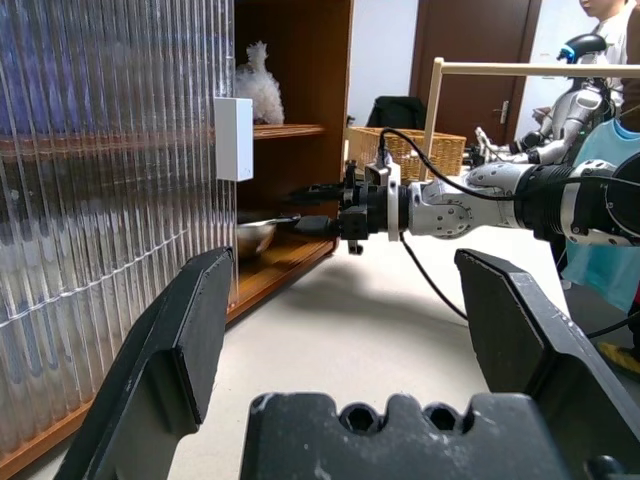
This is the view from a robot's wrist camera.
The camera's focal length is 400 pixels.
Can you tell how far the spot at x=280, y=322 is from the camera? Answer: 34.9 cm
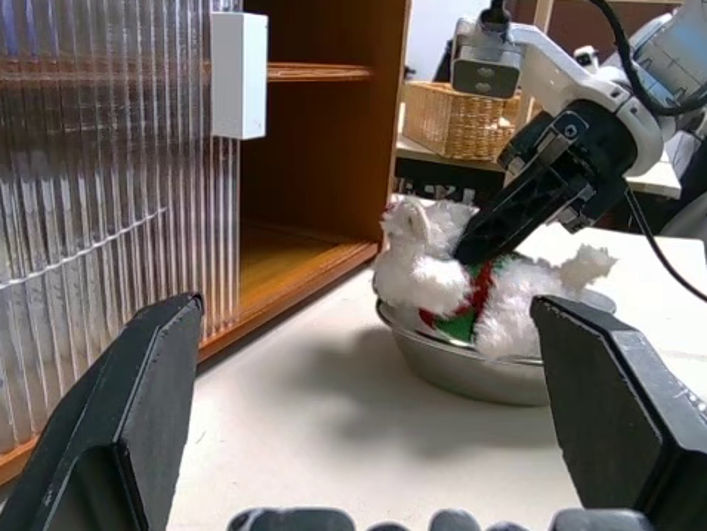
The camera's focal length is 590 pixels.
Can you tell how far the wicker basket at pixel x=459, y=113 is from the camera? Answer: 113.7 cm
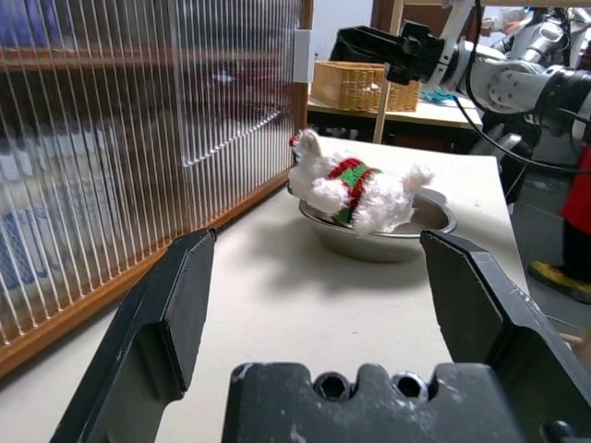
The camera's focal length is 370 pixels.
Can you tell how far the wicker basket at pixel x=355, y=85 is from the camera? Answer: 112.7 cm
